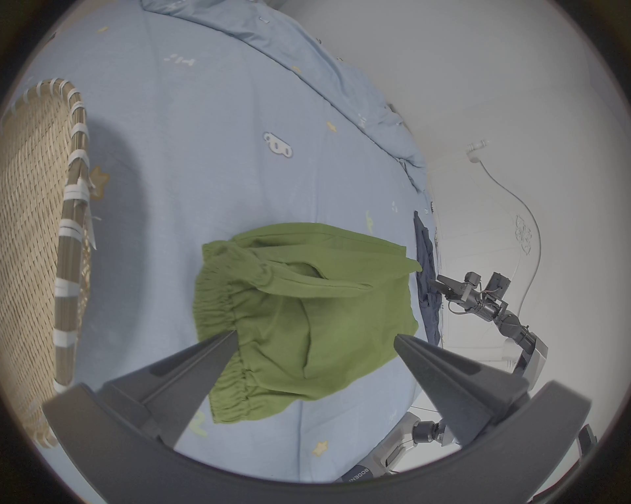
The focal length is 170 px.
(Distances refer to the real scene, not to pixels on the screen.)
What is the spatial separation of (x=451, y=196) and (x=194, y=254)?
135.6cm

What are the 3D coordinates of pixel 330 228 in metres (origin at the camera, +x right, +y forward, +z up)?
(0.024, 0.264, 0.037)

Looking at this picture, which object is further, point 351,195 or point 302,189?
point 351,195

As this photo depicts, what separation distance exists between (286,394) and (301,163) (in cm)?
30.5

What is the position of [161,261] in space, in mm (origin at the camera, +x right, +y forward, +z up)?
(-134, 117, -8)

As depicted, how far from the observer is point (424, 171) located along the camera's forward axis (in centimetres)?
76.4

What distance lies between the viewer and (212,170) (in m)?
0.16

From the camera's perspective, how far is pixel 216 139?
0.532 feet

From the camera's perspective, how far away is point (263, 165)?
203mm

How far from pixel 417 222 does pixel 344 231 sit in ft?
1.71

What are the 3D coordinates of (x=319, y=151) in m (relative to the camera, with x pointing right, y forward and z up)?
(0.007, 0.287, 0.186)

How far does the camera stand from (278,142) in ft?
0.74

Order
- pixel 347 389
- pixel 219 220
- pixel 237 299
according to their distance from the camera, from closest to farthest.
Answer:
pixel 237 299 → pixel 219 220 → pixel 347 389

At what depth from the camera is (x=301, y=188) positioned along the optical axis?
242mm

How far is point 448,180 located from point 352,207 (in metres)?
1.15

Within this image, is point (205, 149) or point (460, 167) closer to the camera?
point (205, 149)

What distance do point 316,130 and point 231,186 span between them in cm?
23.0

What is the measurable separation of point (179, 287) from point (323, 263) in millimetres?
152

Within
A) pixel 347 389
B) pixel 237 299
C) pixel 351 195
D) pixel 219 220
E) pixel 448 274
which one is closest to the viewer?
pixel 237 299

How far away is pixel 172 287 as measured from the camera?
4.72 inches

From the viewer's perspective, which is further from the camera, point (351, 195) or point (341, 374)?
point (351, 195)

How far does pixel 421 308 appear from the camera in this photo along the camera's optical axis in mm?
538

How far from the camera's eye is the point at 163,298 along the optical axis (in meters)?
0.11
